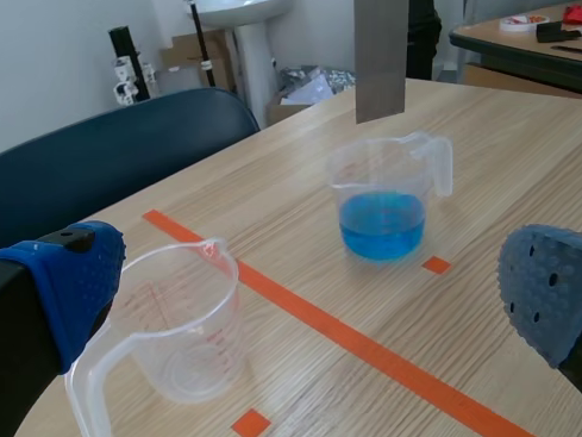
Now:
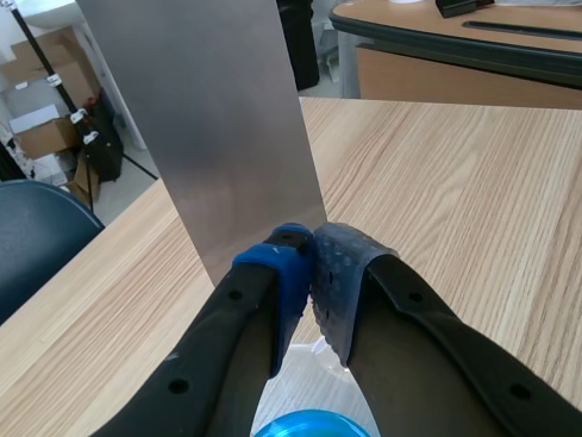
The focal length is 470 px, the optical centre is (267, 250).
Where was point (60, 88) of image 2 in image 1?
[209, 72]
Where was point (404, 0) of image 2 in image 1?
[511, 29]
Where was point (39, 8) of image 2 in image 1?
[208, 8]
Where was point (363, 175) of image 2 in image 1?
[447, 121]
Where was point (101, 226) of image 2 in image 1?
[258, 129]
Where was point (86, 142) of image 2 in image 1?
hidden
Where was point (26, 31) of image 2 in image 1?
[197, 23]
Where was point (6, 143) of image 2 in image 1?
hidden
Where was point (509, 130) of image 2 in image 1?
[559, 109]
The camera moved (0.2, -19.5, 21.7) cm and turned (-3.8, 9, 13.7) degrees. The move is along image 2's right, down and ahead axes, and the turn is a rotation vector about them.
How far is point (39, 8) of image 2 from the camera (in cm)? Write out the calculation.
Same point in image 1: (208, 8)
Lens distortion: small
Without the rotation = (208, 8) rotated by (3.8, -9, -13.7) degrees = (63, -12)
Parallax in x = 63 − 39 = 24 px
Pixels from centre = 63 − 267 = -204 px
Depth = (focal length × move right − pixels from centre × move ahead) / parallax = (470 × 0.2 − (-204) × 21.7) / 24 = (94 − (-4426.8)) / 24 = 4520.8 / 24 = 188.4 cm
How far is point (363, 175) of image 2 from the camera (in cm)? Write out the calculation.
Same point in image 1: (447, 121)
Lens distortion: small
Without the rotation = (447, 121) rotated by (3.8, -9, -13.7) degrees = (332, 63)
Parallax in y = 63 − 175 = -112 px
Pixels from centre = 63 − 250 = -187 px
Depth = (focal length × move down − pixels from centre × move ahead) / parallax = (470 × (-19.5) − (-187) × 21.7) / (-112) = (-9165 − (-4057.9)) / (-112) = -5107.1 / (-112) = 45.6 cm
